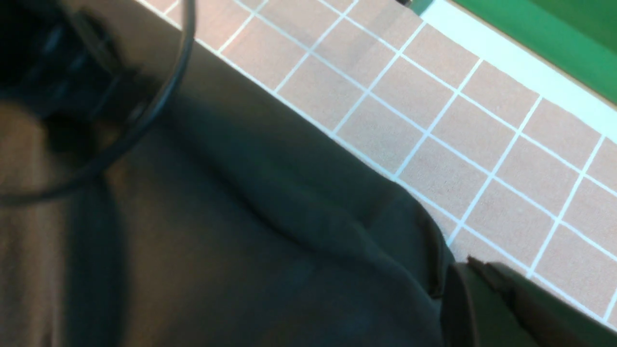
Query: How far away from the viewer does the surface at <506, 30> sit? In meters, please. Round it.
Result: 0.32 meters
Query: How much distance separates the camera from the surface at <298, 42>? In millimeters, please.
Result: 308 millimeters
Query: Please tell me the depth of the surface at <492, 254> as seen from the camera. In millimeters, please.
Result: 261 millimeters
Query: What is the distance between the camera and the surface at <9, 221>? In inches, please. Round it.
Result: 10 inches
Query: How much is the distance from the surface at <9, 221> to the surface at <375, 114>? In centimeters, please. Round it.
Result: 23 centimeters
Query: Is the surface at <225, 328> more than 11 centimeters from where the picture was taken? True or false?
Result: true
